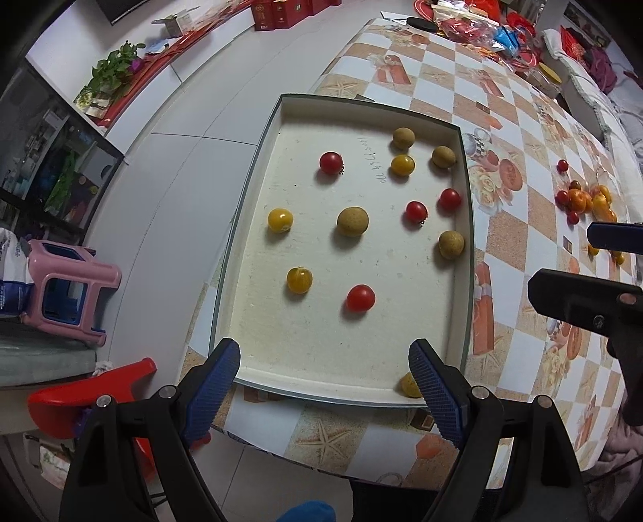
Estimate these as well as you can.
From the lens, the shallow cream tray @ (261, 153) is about 0.216 m away.
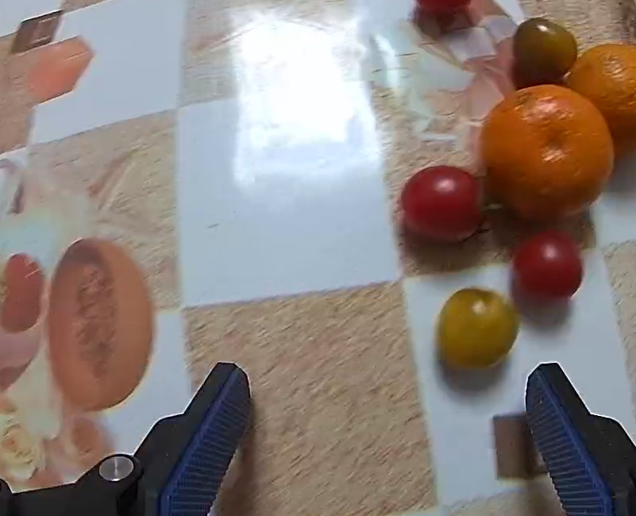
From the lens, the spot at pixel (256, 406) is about 0.131 m away.
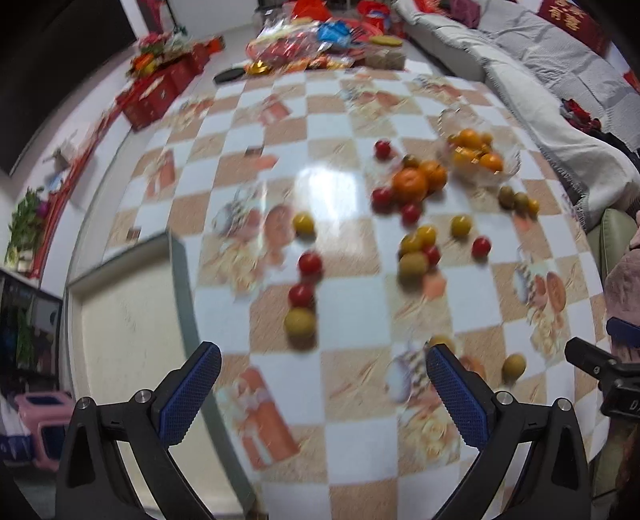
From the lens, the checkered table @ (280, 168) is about 0.286 m away.
